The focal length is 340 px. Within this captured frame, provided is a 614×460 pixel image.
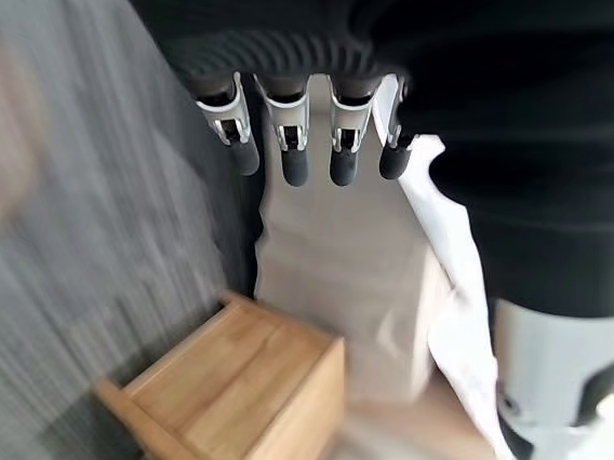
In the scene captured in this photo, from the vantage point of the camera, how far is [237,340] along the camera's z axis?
76.6 cm

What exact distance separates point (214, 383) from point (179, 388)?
0.070m

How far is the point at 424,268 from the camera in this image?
0.573 meters

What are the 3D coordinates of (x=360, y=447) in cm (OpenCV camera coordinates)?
(12.8, 52.1, 79.2)

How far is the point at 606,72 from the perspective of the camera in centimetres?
4.3

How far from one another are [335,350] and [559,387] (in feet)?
2.285

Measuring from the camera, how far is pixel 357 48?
6.3cm

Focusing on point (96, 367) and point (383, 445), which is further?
point (383, 445)

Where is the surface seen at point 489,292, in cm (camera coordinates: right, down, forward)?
(4.1, 1.4, 7.5)

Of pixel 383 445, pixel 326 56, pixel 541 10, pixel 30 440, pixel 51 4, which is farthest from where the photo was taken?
pixel 383 445

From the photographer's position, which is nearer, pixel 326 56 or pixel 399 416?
pixel 326 56

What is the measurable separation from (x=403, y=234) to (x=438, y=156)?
0.515m

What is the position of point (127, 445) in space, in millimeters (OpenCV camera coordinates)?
(-435, 523, 819)

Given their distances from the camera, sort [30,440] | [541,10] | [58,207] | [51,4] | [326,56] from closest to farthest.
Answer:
1. [541,10]
2. [326,56]
3. [51,4]
4. [58,207]
5. [30,440]

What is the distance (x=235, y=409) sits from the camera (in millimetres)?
635

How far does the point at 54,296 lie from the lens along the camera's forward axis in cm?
60.3

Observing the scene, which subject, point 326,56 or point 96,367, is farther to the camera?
point 96,367

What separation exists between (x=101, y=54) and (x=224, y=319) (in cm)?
57.5

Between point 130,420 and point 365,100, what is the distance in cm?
74.6

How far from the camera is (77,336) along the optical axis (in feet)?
2.140

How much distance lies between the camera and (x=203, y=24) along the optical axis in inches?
2.53

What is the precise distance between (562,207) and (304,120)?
0.341 ft

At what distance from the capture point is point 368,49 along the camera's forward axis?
0.062 m
